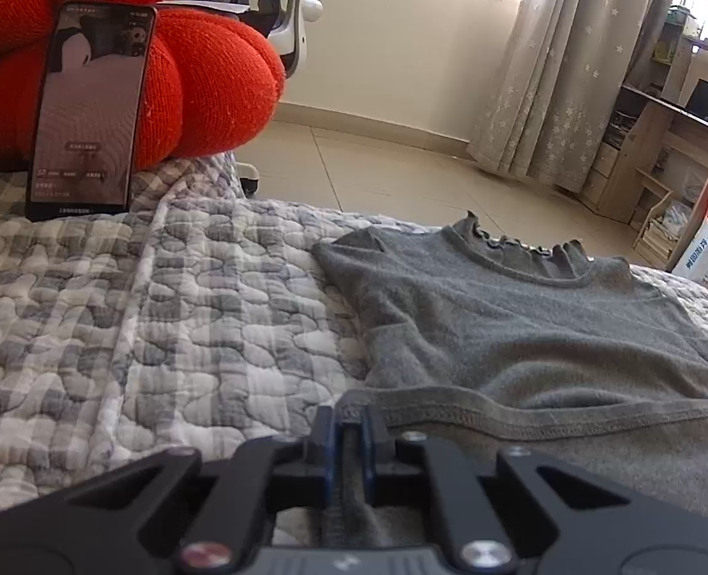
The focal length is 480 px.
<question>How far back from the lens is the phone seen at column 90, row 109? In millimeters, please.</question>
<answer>274</answer>
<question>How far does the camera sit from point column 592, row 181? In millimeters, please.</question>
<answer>2282</answer>
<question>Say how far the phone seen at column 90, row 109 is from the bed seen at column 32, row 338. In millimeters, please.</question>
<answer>171</answer>
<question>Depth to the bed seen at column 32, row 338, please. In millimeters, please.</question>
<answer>191</answer>
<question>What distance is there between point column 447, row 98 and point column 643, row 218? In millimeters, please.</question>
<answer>1231</answer>
